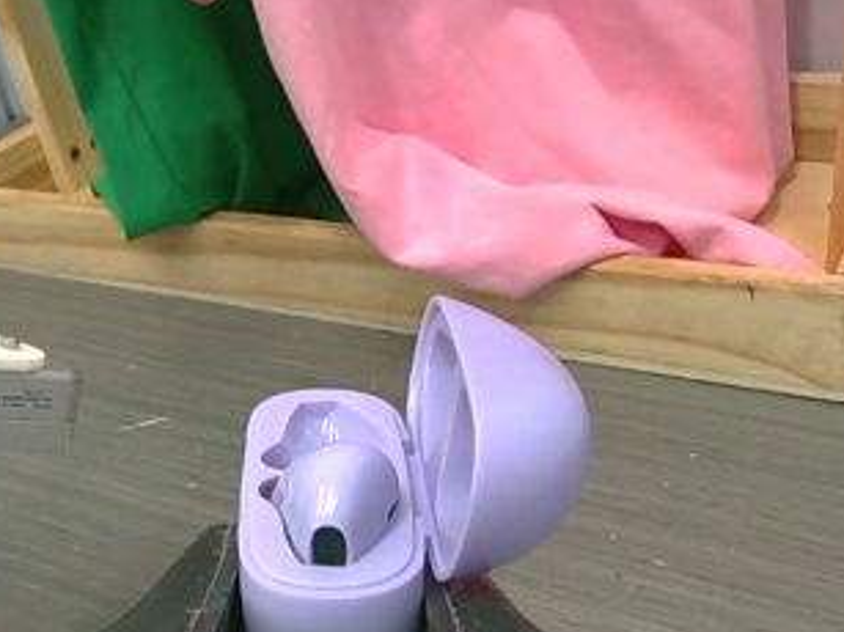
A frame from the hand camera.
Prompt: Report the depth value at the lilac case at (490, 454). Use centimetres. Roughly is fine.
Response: 11 centimetres.

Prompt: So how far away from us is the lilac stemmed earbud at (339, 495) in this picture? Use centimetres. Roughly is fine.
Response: 11 centimetres.

